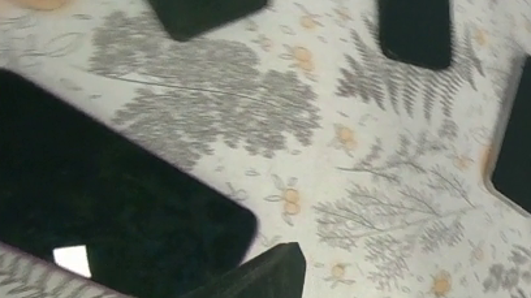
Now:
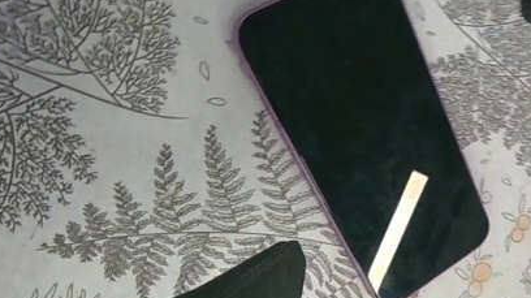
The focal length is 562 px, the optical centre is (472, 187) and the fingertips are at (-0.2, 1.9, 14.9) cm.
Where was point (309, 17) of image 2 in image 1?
out of view
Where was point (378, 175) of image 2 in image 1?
[120, 230]
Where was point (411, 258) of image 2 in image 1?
[200, 275]
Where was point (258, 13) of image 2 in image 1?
out of view
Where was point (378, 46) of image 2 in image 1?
[44, 132]
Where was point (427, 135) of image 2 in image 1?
[146, 177]
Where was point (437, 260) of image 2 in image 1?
[226, 265]
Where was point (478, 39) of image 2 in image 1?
[144, 79]
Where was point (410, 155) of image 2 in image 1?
[140, 200]
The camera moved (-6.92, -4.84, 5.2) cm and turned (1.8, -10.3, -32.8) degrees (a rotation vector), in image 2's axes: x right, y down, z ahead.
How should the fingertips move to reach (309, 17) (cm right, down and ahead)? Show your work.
Same point in image 1: out of view, so can't triangulate
Depth by eye ≈ 21.9 cm
Right of the camera = (x - centre x) · depth / focal length = (309 - 472) · 21.9 / 562 = -6.4 cm
Down from the camera = (y - centre y) · depth / focal length = (17 - 187) · 21.9 / 562 = -6.6 cm
Offset = (right, down, depth) - fingertips = (-6.4, -6.6, 21.9) - (-0.2, 1.9, 14.9) = (-6.2, -8.5, 7.0) cm
Between the fingers? no
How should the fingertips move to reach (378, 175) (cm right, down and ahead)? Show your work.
Same point in image 1: (120, 230)
Lens distortion: small
With the camera's turn undone = (120, 230) rotated by (-1.8, 10.3, 32.8) degrees = (268, 89)
Disparity in x = 268 - 378 = -110 px
Pixels from centre = 268 - 472 = -204 px
Depth = (focal length · move right - pixels from centre · move ahead) / disparity = (562 · (-6.92) - (-204) · 5.2) / (-110) = (-3889.04 - (-1060.8)) / (-110) = -2828.24 / (-110) = 25.7 cm
Right of the camera = (x - centre x) · depth / focal length = (378 - 472) · 25.7 / 562 = -4.3 cm
Down from the camera = (y - centre y) · depth / focal length = (175 - 187) · 25.7 / 562 = -0.5 cm
Offset = (right, down, depth) - fingertips = (-4.3, -0.5, 25.7) - (-0.2, 1.9, 14.9) = (-4.1, -2.4, 10.8) cm
Between the fingers? no
